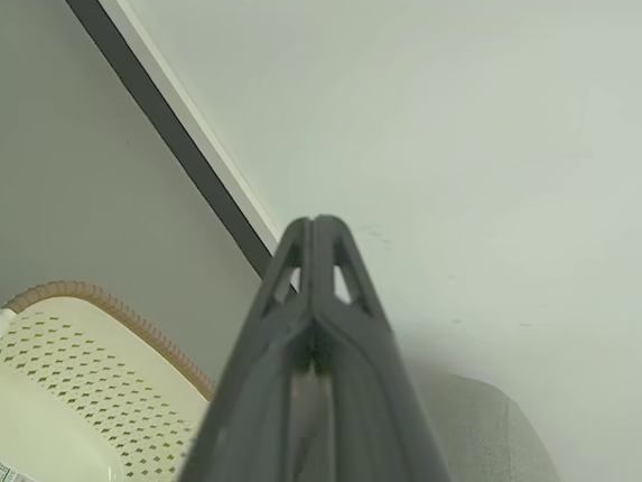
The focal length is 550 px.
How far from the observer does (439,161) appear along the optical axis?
668 millimetres

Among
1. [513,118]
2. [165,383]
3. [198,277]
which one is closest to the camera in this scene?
[165,383]

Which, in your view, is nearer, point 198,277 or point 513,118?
point 513,118

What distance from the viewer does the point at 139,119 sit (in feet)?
2.281

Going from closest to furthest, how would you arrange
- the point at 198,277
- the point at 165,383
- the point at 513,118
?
1. the point at 165,383
2. the point at 513,118
3. the point at 198,277

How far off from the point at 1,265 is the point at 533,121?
0.552 meters

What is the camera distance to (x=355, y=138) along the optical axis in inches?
27.13

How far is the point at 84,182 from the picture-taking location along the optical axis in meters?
0.602

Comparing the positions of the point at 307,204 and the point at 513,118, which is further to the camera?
the point at 307,204

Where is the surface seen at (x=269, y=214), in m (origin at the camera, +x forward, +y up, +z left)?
(0.793, 0.039, 0.075)

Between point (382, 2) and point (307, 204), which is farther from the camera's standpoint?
point (307, 204)

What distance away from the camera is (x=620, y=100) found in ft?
1.706

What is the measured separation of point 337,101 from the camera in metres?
0.657

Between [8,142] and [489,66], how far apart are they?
1.670ft

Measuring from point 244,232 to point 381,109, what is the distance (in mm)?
283

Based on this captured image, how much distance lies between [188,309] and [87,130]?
0.257 metres

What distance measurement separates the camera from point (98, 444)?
512 millimetres

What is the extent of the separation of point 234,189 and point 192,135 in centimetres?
10.1

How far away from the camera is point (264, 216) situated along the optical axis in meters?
0.794

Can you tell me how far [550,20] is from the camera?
534 mm

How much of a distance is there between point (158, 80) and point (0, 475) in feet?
1.493

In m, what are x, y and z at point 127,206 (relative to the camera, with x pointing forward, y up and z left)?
(0.649, 0.042, 0.234)

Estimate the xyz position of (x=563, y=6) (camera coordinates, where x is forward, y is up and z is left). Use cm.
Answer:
(51.9, 22.8, -23.5)
